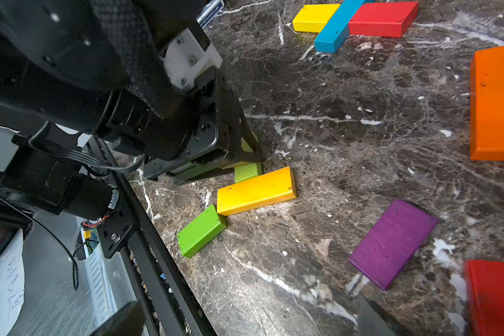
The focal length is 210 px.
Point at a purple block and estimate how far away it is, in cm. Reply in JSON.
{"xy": [405, 225], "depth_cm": 15.2}
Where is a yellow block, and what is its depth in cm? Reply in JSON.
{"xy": [266, 189], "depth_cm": 22.1}
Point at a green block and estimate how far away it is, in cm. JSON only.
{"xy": [208, 225], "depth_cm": 24.2}
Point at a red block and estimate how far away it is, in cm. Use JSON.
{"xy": [380, 18], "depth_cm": 23.3}
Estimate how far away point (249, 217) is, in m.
0.237
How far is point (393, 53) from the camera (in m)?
0.226
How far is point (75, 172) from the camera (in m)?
0.326
